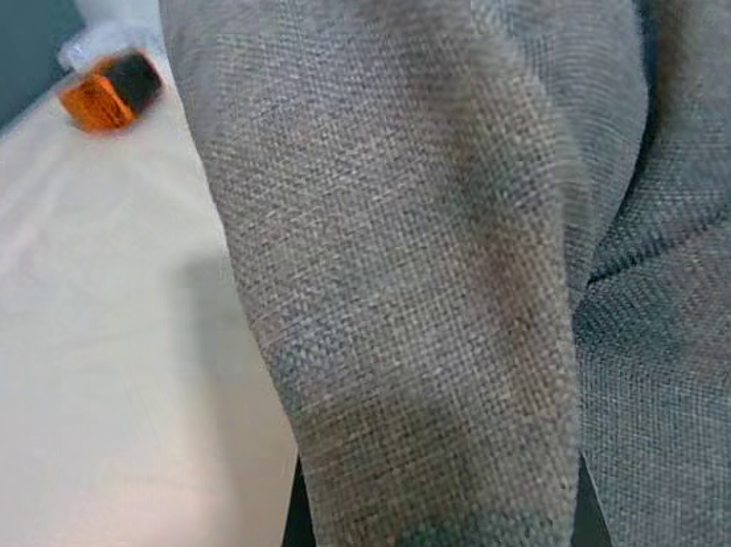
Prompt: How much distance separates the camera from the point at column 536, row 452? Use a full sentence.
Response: Relative to the camera, the point at column 536, row 452 sits at a depth of 60 mm.

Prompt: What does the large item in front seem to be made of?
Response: Woven fabric

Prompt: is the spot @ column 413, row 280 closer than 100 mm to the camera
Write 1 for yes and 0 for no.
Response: 1

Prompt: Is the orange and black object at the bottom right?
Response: No, it's at the top left.

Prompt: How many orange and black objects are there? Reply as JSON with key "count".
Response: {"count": 1}

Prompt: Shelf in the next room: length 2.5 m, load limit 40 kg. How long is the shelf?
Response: 2.5 m

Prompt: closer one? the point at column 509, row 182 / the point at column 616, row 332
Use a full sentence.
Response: Out of the point at column 509, row 182 and the point at column 616, row 332, closest to the camera is the point at column 509, row 182.

